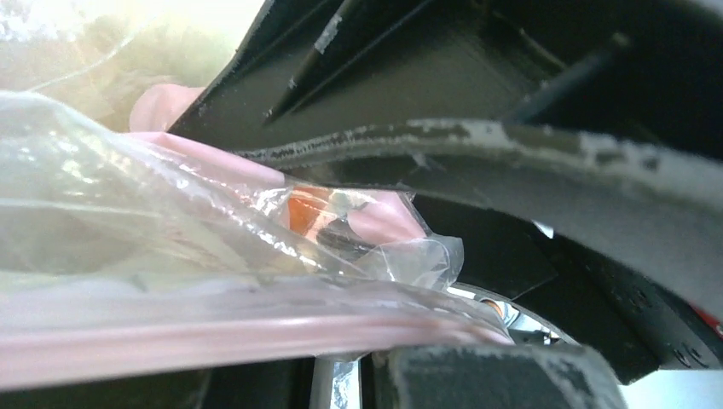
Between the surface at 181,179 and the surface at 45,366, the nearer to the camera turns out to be the surface at 45,366.
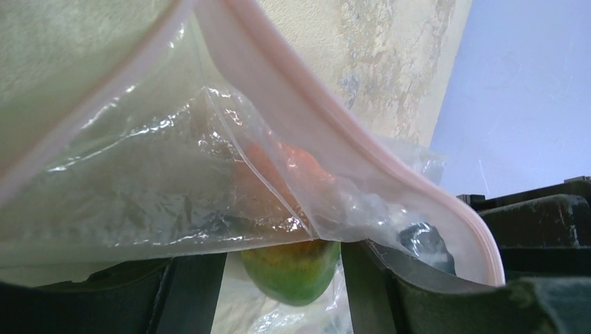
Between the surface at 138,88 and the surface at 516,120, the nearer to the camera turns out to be the surface at 138,88.
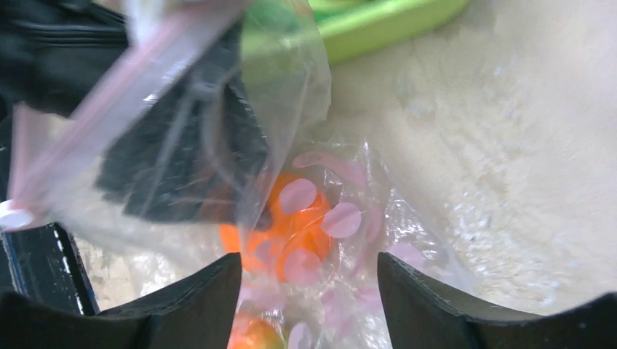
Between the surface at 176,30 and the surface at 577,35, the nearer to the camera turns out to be the surface at 176,30.
